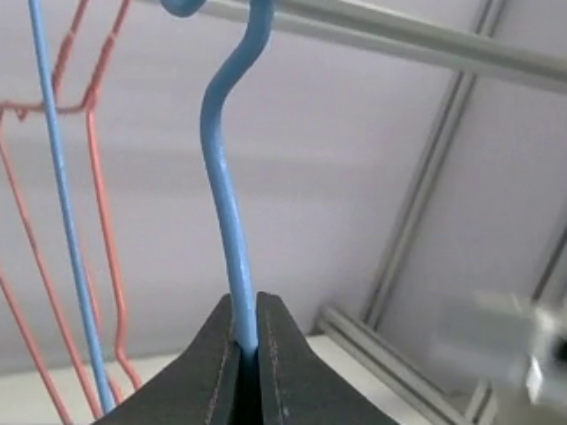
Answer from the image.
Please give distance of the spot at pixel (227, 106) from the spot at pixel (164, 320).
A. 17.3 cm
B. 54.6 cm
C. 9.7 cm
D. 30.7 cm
D. 30.7 cm
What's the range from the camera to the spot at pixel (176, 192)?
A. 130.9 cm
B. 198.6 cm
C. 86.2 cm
C. 86.2 cm
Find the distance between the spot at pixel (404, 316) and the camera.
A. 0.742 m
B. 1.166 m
B. 1.166 m
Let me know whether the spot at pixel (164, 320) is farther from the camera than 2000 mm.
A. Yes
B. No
B. No
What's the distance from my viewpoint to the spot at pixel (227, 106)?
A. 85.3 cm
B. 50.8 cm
A. 85.3 cm
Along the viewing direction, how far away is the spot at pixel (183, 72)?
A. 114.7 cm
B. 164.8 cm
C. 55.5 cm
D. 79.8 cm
D. 79.8 cm
